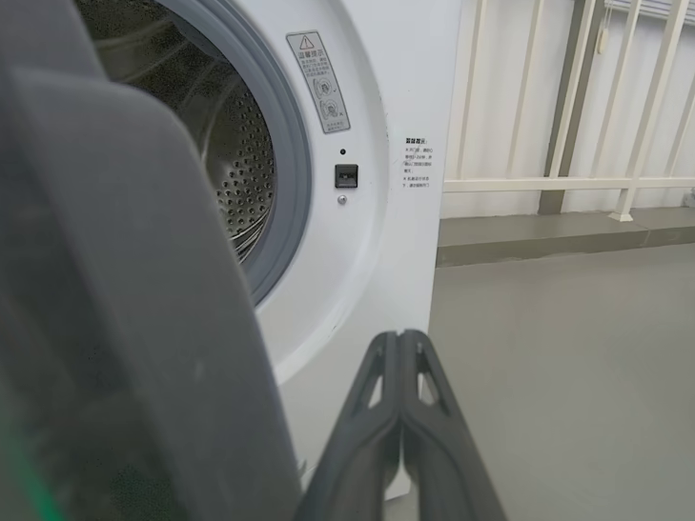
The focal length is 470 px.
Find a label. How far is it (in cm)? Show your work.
Position in the image: (306, 40)
Endpoints: (301, 32), (340, 131)
Size in the image = sqrt((340 - 301)**2 + (131 - 32)**2) = 106 px
Real size ~ 8.1 cm
Depth = focal length * real size / size in the image = 470 * 8.1 / 106 = 35.9 cm
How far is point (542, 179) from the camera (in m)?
1.514
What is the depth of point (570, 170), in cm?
152.5
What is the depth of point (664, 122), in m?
1.476
